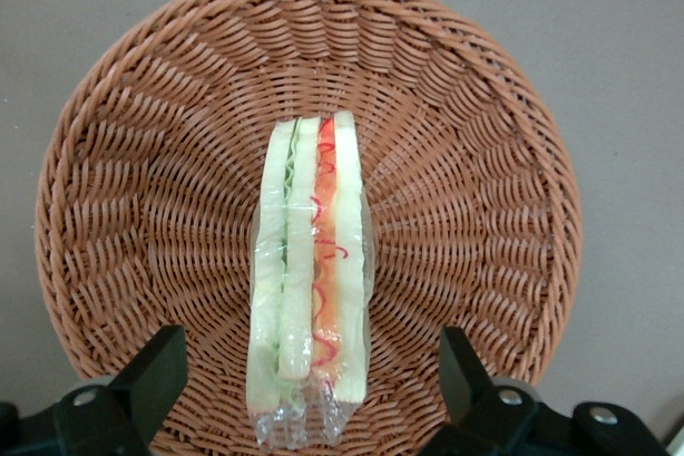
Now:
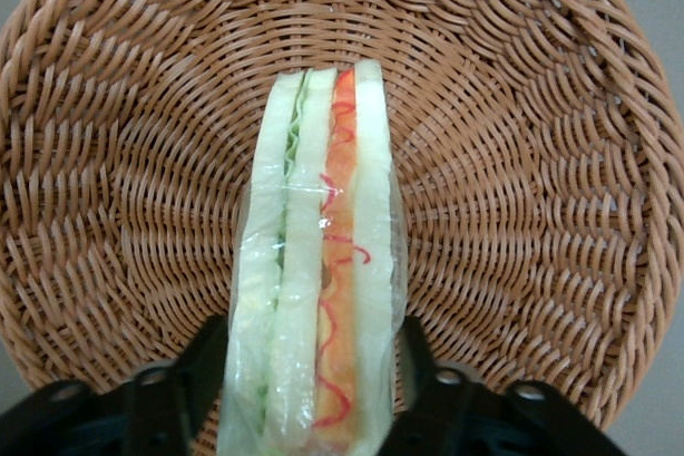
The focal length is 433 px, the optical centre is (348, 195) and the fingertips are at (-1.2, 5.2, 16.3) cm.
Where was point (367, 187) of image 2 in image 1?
[344, 205]
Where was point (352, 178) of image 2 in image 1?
[334, 199]
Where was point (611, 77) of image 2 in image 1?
[516, 122]
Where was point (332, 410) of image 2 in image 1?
[324, 355]
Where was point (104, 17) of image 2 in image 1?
[145, 83]
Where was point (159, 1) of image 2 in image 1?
[185, 69]
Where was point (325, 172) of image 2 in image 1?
[314, 194]
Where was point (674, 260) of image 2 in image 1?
[572, 252]
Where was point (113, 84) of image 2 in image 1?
[146, 131]
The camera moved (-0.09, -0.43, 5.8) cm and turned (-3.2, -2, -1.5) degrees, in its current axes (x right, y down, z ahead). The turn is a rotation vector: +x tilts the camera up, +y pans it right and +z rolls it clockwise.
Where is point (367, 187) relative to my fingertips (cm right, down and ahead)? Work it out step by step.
In image 1: (344, 205)
Lens distortion: small
Corrected for the turn = (344, 205) rotated by (3.2, 2, 1.5) degrees = (359, 181)
Shift in x = 359 − 367 = -8 px, too small to triangulate
Depth ≈ 14.5 cm
Right of the camera = (x − centre x) × depth / focal length = (367 − 348) × 14.5 / 433 = 0.6 cm
Down from the camera = (y − centre y) × depth / focal length = (187 − 195) × 14.5 / 433 = -0.3 cm
Offset = (right, down, depth) − fingertips = (0.6, -0.3, 14.5) − (-1.2, 5.2, 16.3) = (1.8, -5.5, -1.8) cm
Between the fingers? no
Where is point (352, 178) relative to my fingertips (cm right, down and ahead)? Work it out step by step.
In image 1: (334, 199)
Lens distortion: small
Corrected for the turn = (334, 199) rotated by (3.2, 2, 1.5) degrees = (349, 175)
Shift in x = 349 − 352 = -3 px, too small to triangulate
Depth ≈ 14.6 cm
Right of the camera = (x − centre x) × depth / focal length = (352 − 348) × 14.6 / 433 = 0.1 cm
Down from the camera = (y − centre y) × depth / focal length = (178 − 195) × 14.6 / 433 = -0.6 cm
Offset = (right, down, depth) − fingertips = (0.1, -0.6, 14.6) − (-1.2, 5.2, 16.3) = (1.3, -5.8, -1.7) cm
Between the fingers? no
